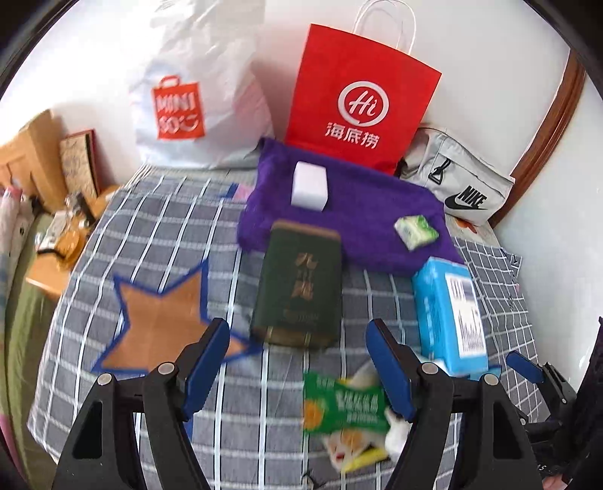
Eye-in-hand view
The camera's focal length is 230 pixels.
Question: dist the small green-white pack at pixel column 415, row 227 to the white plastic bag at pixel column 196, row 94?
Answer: 37.9cm

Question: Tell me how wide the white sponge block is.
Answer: 5.4cm

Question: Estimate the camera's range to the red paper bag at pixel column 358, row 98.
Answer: 29.6cm

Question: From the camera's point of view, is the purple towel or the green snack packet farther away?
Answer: the purple towel

